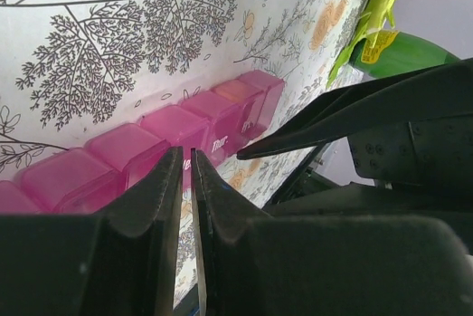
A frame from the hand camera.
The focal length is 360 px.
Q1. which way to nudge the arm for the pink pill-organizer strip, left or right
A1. Confirmed: left.

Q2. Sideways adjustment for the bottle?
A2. For the bottle: 27.3 cm to the right.

